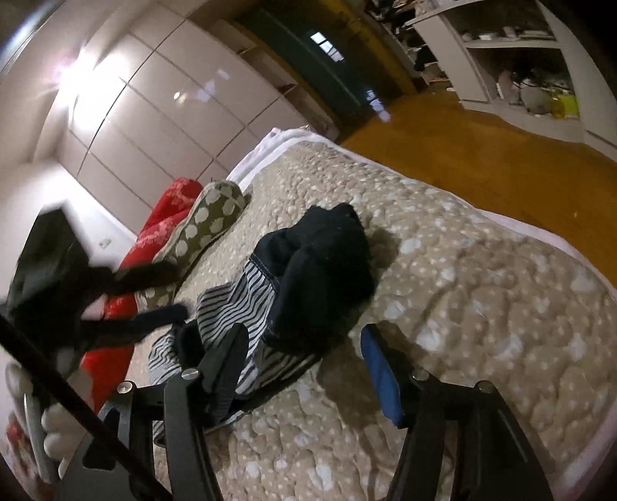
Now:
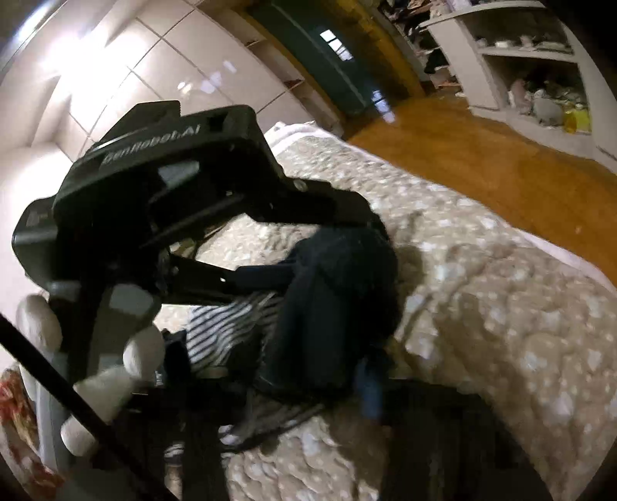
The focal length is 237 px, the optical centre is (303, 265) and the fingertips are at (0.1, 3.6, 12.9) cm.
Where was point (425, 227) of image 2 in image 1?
[394, 213]
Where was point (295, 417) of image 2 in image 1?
[292, 368]
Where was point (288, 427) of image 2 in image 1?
[287, 378]
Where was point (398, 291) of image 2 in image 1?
[370, 265]
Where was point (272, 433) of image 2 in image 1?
[274, 389]
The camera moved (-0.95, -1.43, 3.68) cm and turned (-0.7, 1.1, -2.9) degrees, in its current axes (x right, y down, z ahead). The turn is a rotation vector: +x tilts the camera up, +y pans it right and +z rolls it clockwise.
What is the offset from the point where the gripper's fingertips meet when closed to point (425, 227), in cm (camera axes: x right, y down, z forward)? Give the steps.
Match in image 1: (394, 213)
Lens distortion: too large to triangulate
Depth by eye: about 13.8 cm
Right of the camera: about 7.9 cm
Down from the camera: about -2.5 cm
Offset = (right, down, depth) - fingertips = (7.9, -2.5, 13.8) - (0.1, 3.6, 12.9) = (7.8, -6.1, 0.9) cm
Between the fingers? no
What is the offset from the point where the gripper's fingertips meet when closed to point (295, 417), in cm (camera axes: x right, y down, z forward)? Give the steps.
Match in image 1: (292, 368)
Lens distortion: too large to triangulate
Depth by eye: about 11.2 cm
Right of the camera: about -0.5 cm
Down from the camera: about 8.4 cm
Offset = (right, down, depth) - fingertips = (-0.5, 8.4, 11.2) - (0.1, 3.6, 12.9) = (-0.6, 4.8, -1.7) cm
Between the fingers? no
